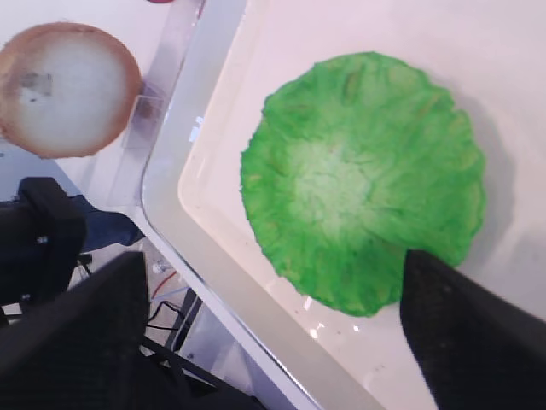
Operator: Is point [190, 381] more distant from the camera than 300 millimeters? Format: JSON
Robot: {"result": true}
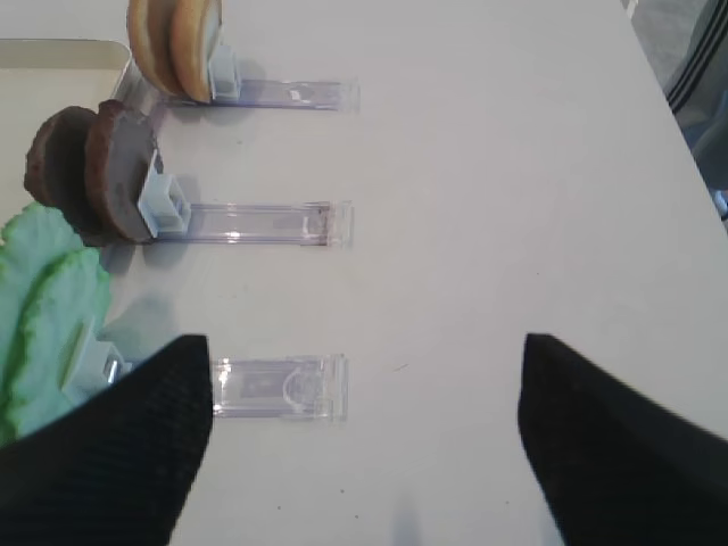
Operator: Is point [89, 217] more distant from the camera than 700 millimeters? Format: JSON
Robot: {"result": false}
